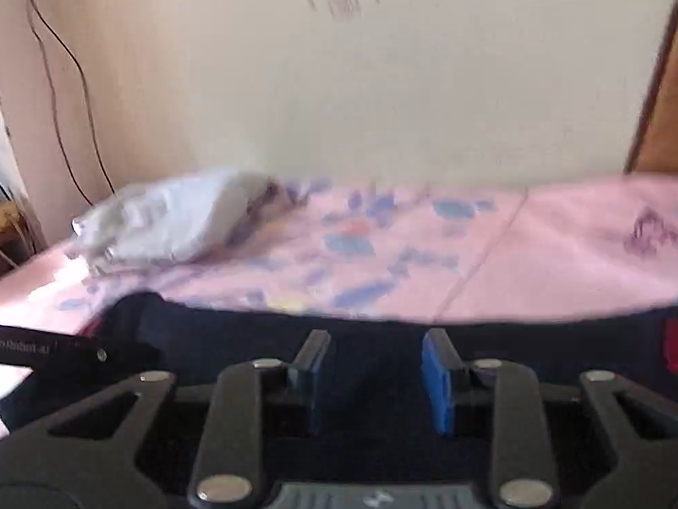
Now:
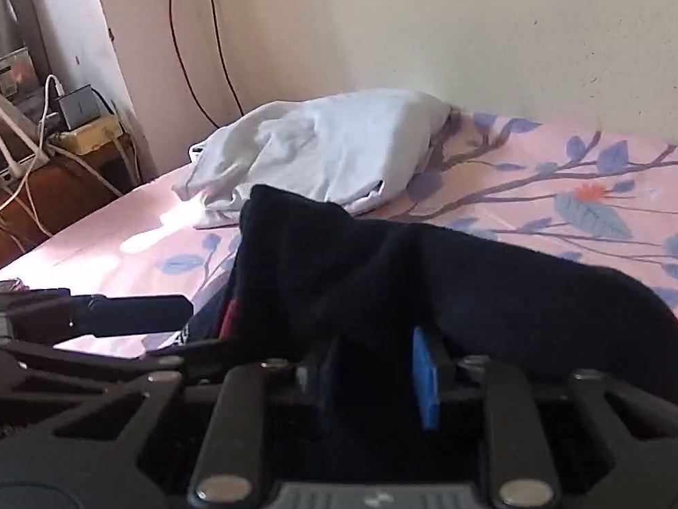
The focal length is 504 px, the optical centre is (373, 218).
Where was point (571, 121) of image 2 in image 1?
[355, 180]
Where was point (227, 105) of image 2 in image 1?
[101, 189]
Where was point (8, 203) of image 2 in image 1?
out of view
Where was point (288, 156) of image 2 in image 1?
[146, 224]
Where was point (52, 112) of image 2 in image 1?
out of view
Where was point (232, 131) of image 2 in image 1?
[104, 208]
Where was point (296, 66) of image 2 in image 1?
[155, 156]
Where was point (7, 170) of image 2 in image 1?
out of view
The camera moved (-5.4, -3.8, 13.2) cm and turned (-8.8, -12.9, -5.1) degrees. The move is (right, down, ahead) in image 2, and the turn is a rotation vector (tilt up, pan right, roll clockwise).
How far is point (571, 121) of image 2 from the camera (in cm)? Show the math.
Match in image 1: (355, 180)
Lens distortion: too large to triangulate
Depth by eye ≈ 39.5 cm
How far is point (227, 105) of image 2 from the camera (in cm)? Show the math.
Match in image 1: (101, 189)
Lens distortion: too large to triangulate
Depth by eye ≈ 66.9 cm
